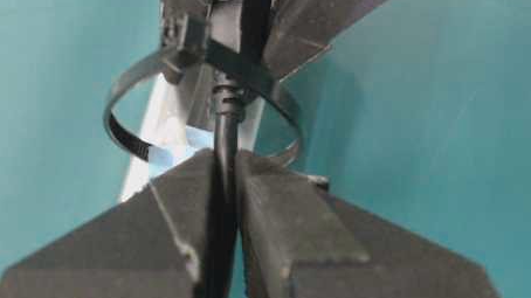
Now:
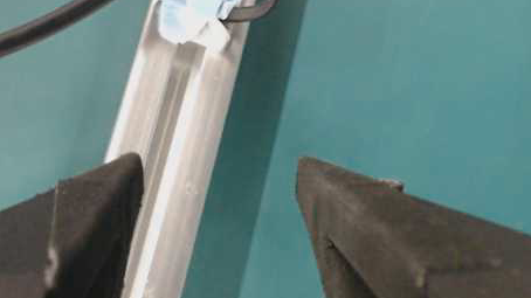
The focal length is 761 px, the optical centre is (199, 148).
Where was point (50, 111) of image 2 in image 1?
hidden
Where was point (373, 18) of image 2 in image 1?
[381, 159]
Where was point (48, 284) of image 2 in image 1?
on the gripper
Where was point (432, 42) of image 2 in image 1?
[446, 186]
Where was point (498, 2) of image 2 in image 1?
[516, 139]
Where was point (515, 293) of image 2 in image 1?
on the gripper
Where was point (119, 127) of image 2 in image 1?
out of view
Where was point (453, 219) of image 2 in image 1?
on the gripper
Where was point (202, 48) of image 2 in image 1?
hidden
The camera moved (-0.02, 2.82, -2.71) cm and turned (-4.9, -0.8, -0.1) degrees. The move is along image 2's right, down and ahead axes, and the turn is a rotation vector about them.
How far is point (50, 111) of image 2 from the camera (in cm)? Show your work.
Same point in image 1: hidden, so can't triangulate
Estimated depth ≈ 23.2 cm
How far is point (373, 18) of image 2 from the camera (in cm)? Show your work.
Same point in image 1: (381, 159)
Lens distortion: small
Without the rotation = (381, 159) rotated by (4.9, 0.8, 0.1) degrees = (393, 94)
Parallax in y = 94 − 18 = 76 px
Pixels from centre = 94 − 148 = -54 px
Depth = (focal length × move down − pixels from centre × move ahead) ÷ parallax = (761 × 2.82 − (-54) × (-2.71)) ÷ 76 = (2146.02 − 146.34) ÷ 76 = 1999.68 ÷ 76 = 26.3 cm
